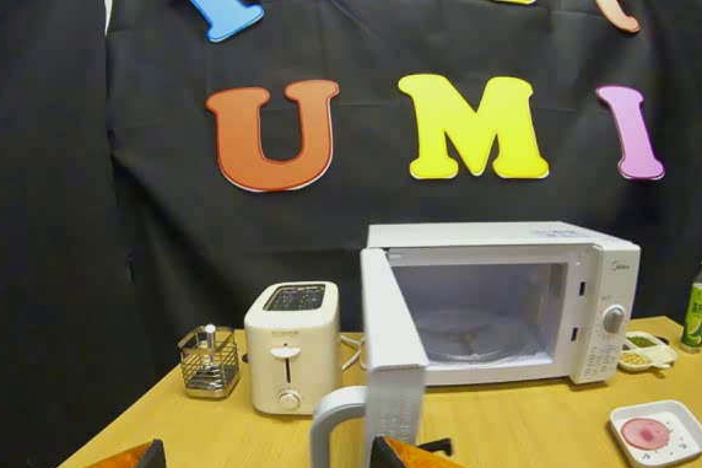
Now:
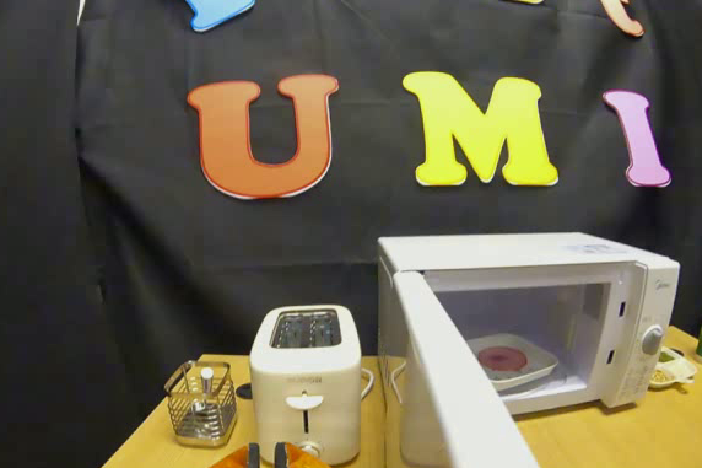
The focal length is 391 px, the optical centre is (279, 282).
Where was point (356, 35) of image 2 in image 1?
[355, 41]
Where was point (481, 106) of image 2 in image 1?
[473, 104]
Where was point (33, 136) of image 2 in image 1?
[70, 138]
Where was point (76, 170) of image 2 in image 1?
[109, 166]
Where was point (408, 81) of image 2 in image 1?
[403, 83]
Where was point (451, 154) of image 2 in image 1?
[443, 149]
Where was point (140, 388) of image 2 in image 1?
[160, 355]
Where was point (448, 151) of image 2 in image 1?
[441, 147]
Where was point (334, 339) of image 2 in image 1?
[317, 305]
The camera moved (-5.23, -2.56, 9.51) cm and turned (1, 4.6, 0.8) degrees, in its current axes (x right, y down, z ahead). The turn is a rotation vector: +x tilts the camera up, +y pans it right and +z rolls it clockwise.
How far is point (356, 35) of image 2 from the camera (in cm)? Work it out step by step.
In image 1: (355, 41)
Lens distortion: too large to triangulate
Depth by eye ≈ 66.0 cm
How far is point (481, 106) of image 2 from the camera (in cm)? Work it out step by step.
In image 1: (473, 104)
Lens distortion: too large to triangulate
Depth by eye ≈ 66.4 cm
